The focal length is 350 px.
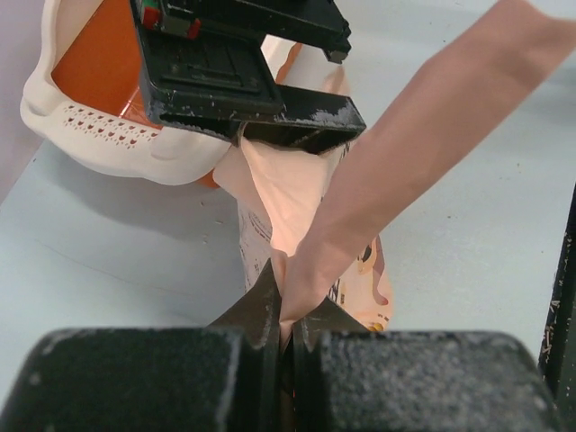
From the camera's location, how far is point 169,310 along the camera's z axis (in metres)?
0.40

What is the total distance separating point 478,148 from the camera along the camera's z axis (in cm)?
40.1

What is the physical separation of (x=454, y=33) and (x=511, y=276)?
322 millimetres

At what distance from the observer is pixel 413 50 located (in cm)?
46.4

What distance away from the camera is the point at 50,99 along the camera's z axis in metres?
0.40

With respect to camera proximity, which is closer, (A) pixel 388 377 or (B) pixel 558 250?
(A) pixel 388 377

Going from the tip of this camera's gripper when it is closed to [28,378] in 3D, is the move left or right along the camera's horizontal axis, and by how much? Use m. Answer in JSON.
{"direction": "left", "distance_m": 0.023}

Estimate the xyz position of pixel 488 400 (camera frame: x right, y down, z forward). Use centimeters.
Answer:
(1.7, 1.6, 3.1)

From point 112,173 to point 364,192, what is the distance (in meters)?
0.34

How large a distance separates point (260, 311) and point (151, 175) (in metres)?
0.29

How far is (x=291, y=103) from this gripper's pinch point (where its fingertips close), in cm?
6.8

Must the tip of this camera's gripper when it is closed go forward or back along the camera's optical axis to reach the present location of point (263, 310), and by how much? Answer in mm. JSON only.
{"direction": "back", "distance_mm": 58}

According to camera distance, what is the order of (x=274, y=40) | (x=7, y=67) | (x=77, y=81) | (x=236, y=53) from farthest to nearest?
(x=7, y=67)
(x=77, y=81)
(x=274, y=40)
(x=236, y=53)

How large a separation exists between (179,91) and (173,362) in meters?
0.11

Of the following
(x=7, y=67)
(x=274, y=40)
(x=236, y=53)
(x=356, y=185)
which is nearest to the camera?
(x=356, y=185)

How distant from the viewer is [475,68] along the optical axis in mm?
79

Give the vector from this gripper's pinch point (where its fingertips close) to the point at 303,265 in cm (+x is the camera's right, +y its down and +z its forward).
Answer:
(0.4, -0.5, -5.6)

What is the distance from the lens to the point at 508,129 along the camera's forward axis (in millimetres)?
402

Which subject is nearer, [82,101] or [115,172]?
[115,172]

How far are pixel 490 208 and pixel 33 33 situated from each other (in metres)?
0.66

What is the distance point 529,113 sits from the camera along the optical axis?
0.40 meters

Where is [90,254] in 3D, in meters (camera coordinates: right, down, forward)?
(-0.265, 0.047, 0.449)

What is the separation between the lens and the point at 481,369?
33 mm

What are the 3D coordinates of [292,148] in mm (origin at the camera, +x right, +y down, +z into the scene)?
(-2, -36, 180)

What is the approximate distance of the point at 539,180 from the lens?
1.234 feet

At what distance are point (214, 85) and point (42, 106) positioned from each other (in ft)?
1.24

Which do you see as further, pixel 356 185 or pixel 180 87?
pixel 180 87
